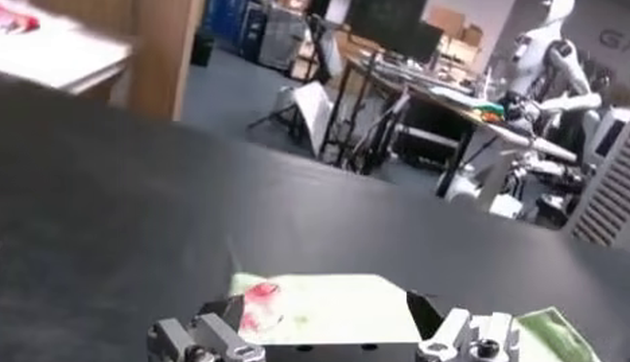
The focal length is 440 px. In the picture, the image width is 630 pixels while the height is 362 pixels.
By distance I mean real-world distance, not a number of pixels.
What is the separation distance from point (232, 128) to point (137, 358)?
123.91 inches

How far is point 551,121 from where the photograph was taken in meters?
2.636

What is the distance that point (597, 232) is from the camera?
141.1 centimetres

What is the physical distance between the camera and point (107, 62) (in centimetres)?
85.1

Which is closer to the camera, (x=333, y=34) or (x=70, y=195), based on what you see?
(x=70, y=195)

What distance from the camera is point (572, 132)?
250.7 centimetres

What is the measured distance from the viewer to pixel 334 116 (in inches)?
133.43

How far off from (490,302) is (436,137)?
12.424 feet

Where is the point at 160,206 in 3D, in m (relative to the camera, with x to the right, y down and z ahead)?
(-0.138, 0.023, 0.395)

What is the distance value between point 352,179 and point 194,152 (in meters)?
0.217

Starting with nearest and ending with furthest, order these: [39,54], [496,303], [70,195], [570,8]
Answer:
[70,195]
[496,303]
[39,54]
[570,8]

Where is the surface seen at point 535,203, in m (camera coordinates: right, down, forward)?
(1.654, 0.174, 3.323)

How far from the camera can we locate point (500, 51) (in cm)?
729.1

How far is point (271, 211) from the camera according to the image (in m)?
0.456

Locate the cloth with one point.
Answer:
[337, 310]

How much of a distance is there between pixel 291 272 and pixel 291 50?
602.6 centimetres

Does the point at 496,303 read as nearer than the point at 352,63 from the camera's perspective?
Yes

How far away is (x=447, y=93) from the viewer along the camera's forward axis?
209.2cm
